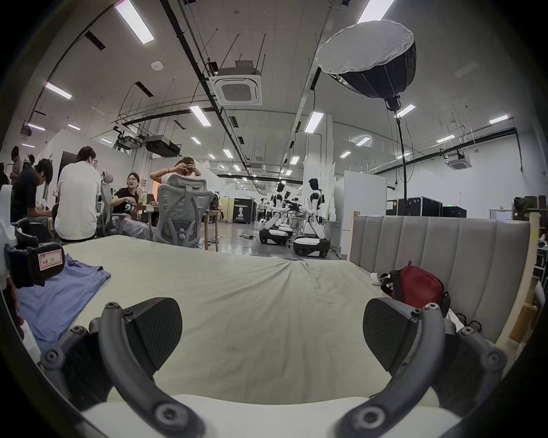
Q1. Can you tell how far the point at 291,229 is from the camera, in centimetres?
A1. ~433.5 centimetres

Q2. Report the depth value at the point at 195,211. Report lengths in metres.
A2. ~1.392 metres

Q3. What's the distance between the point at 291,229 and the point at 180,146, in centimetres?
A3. ~648.0 centimetres

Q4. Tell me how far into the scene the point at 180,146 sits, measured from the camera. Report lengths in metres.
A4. ~6.383 metres

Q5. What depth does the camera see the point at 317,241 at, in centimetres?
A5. ~298.0 centimetres

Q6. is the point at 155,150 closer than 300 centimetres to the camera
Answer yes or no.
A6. no

